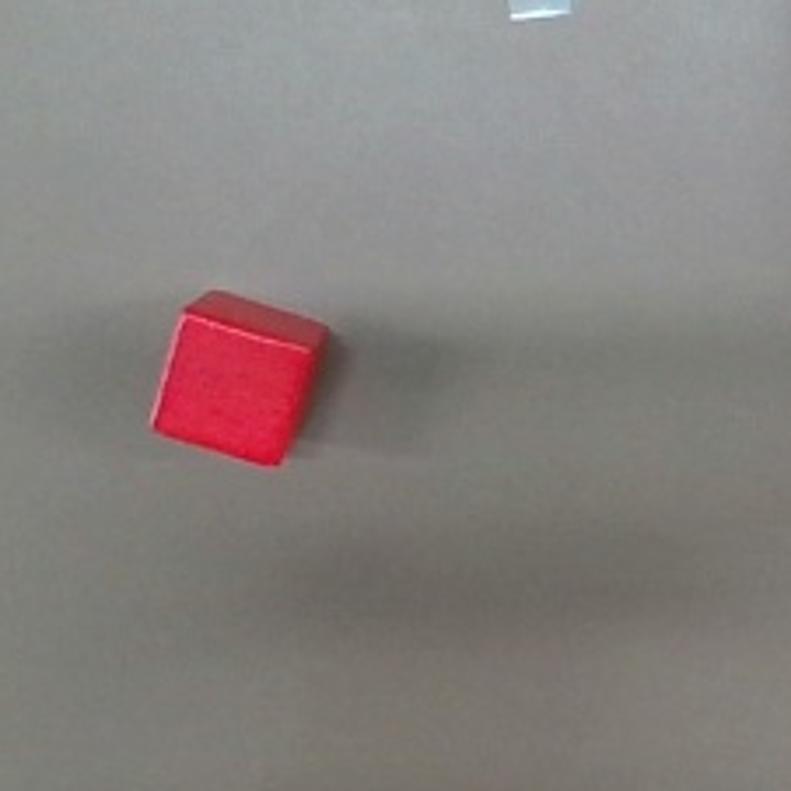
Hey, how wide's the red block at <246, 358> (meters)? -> 0.051 meters
